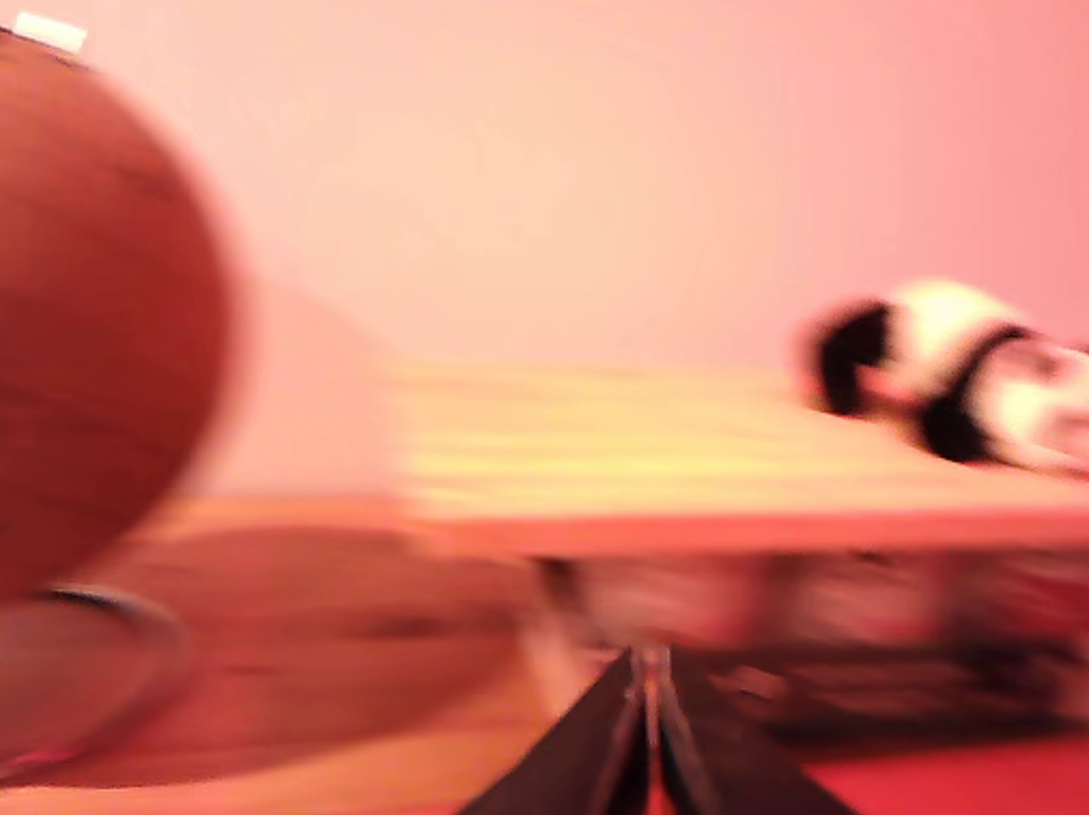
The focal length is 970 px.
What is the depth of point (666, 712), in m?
0.113
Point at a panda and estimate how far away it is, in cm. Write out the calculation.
Position in the image: (1001, 394)
Endpoints: (999, 462), (1050, 338)
Apparent span = sqrt((1050 - 999)^2 + (462 - 338)^2) = 134 px
Actual span: about 7.0 cm
Depth = focal length * actual span / apparent span = 970 * 7.0 / 134 = 50.7 cm
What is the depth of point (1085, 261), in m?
0.864
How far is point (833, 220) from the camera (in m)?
0.806
